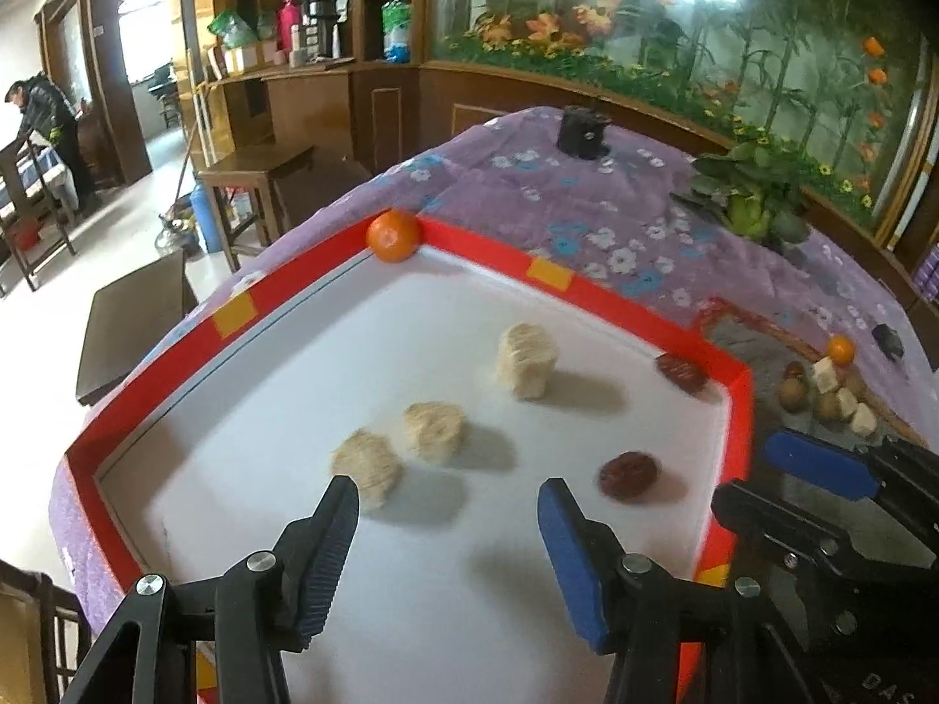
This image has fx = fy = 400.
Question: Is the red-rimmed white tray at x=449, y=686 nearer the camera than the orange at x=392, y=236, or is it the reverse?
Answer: The red-rimmed white tray

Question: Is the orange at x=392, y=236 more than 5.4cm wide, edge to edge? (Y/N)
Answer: N

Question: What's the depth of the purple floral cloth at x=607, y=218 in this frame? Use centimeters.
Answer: 32.7cm

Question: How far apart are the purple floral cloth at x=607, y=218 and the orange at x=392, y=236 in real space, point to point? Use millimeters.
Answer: 213mm

